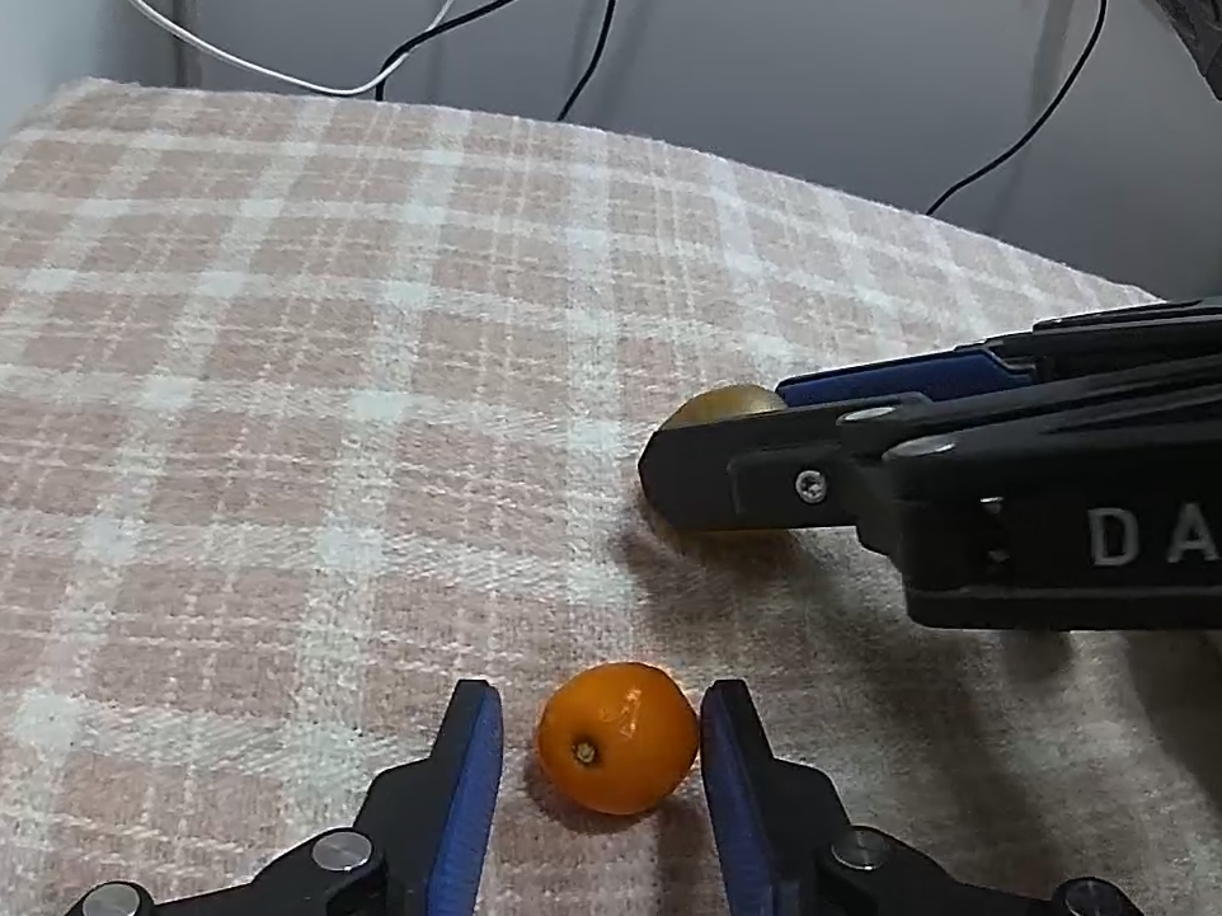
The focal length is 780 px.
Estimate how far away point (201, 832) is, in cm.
9.9
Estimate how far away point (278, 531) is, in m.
0.14
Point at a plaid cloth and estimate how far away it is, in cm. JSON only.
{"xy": [174, 371], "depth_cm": 15.4}
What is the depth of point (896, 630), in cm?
16.0
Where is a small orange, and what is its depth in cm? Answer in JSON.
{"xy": [619, 736], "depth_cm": 10.8}
